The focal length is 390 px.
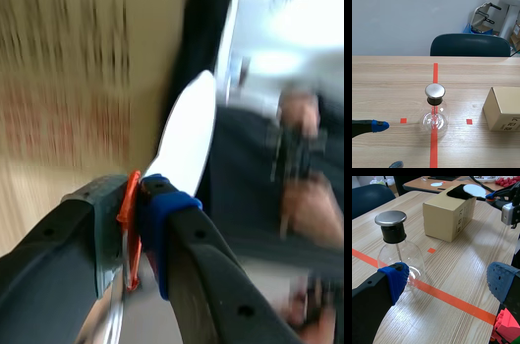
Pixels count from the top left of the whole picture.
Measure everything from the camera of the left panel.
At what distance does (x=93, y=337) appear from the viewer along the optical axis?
0.579 metres

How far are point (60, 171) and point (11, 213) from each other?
0.092m

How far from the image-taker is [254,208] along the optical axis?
954 mm

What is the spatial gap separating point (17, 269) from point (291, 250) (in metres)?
0.770

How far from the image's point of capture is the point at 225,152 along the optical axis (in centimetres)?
96.3

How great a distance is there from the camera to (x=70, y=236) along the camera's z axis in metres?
0.079

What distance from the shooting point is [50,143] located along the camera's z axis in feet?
0.558

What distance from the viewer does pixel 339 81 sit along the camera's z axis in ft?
8.818

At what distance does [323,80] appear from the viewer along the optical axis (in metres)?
2.702

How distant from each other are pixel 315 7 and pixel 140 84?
2652 mm

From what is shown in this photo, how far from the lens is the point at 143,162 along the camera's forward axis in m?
0.163

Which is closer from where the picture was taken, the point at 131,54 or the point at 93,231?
the point at 93,231

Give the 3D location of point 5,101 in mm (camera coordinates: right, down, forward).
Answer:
(-70, -29, 161)

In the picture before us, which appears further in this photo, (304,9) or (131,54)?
(304,9)

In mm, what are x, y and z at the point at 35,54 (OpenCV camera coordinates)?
(-51, -44, 143)

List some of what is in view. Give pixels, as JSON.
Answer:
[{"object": "white paddle", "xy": [186, 132]}]

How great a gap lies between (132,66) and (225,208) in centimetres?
85.5

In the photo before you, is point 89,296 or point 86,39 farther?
point 86,39
